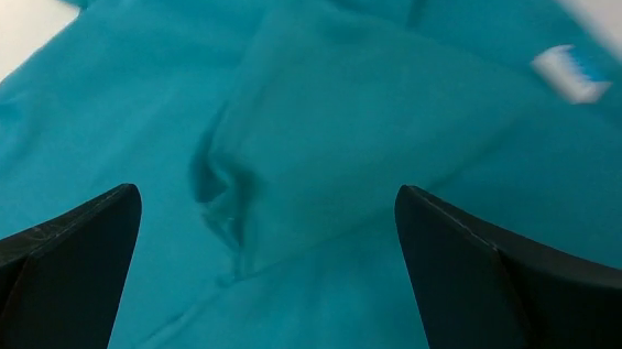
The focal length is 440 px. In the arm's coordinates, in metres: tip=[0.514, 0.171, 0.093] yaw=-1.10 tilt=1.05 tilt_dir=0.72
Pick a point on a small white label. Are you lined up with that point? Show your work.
Small white label: pixel (569, 73)
Where the gripper would land if lowered straight down: (323, 189)
Error right in the image ≈ 0.113 m
Error up in the image ≈ 0.052 m
Image right, in the arm's axes = (cos(yaw), sin(yaw)) = (cos(-1.10), sin(-1.10)) = (0.454, -0.891)
Image up, in the arm's axes = (-sin(yaw), cos(yaw)) = (0.891, 0.454)
Move = error right × image right + error up × image up = 0.113 × (0.454, -0.891) + 0.052 × (0.891, 0.454) = (0.098, -0.077) m
Target = tip + move = (0.514, 0.171) + (0.098, -0.077) = (0.612, 0.094) m
Distance to move = √(0.098² + (-0.077)²) = 0.125 m
Lined up (within 0.02 m)? 0.125 ≥ 0.02, so no
